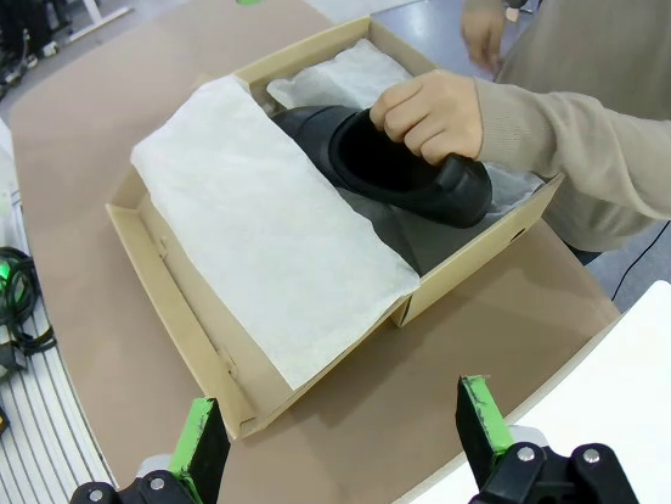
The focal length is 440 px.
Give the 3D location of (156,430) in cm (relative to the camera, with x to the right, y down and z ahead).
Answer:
(-19.3, 18.8, 41.7)

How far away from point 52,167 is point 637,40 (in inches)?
32.51

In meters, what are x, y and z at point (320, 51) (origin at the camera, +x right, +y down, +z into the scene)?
(-0.020, -0.258, 0.527)

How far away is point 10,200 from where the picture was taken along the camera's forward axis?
76.0cm

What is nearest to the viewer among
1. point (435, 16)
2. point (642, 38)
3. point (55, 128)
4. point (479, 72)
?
point (642, 38)

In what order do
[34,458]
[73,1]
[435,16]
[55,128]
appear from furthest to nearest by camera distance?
[73,1] > [435,16] > [55,128] > [34,458]

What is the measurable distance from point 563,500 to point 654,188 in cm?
35.2

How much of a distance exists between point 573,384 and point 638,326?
0.089 m

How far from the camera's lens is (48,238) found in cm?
53.2

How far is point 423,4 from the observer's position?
2296 millimetres

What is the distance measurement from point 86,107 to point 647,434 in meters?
0.909

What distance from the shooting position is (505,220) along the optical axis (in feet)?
1.229

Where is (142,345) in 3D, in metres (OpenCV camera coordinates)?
(-0.220, 0.104, 0.461)

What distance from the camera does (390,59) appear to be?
0.529 m

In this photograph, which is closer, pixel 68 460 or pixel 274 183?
pixel 274 183

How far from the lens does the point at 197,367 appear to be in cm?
41.8

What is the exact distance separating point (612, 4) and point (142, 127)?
662mm

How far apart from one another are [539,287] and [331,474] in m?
0.313

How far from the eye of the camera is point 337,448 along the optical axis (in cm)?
40.7

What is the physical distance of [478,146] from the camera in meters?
0.341

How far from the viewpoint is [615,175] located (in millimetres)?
323

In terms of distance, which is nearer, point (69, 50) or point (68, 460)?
point (68, 460)

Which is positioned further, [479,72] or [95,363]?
[479,72]
